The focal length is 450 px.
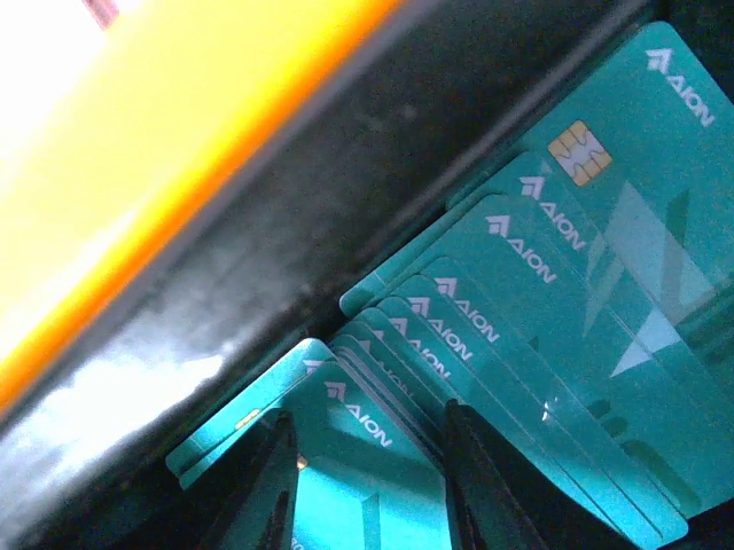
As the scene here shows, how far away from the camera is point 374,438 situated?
3.79 inches

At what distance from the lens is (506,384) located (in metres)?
0.095

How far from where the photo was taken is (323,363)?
94 millimetres

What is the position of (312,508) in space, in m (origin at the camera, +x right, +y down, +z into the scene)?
(-0.013, 0.052, 0.100)

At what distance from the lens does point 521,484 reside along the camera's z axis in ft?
0.201

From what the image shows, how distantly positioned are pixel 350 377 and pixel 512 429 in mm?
37

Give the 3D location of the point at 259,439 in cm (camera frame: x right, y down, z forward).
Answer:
(-1.9, 2.8, 7.7)

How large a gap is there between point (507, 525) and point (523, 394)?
1.62 inches

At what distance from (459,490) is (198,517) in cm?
4.9

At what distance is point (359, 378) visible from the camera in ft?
0.309

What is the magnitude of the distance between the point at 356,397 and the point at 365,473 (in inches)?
0.72

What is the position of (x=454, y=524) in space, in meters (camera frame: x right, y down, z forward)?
(0.016, 0.047, 0.085)

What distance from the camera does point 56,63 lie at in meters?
0.091

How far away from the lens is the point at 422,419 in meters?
0.097

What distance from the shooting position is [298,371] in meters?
0.095

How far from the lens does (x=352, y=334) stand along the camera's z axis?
95 millimetres
